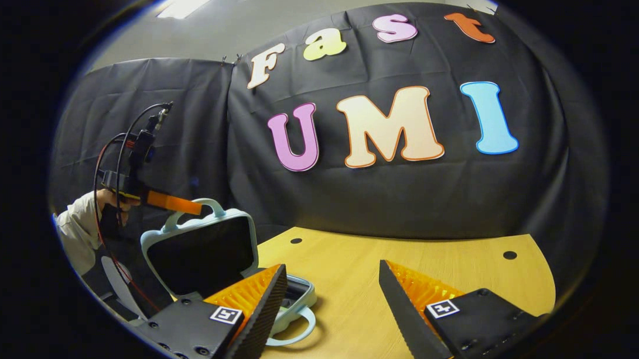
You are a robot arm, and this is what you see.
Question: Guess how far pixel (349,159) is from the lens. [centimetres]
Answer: 70.9 cm.

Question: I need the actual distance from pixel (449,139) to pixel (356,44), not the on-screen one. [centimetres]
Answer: I get 62.9 cm.

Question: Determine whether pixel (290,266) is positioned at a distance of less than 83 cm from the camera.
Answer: Yes.

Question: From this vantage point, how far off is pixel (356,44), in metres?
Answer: Pixel (356,44) sits about 0.631 m away.

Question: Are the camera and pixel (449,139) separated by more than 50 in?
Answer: No.

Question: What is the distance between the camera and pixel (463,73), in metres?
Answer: 0.427 m, roughly.

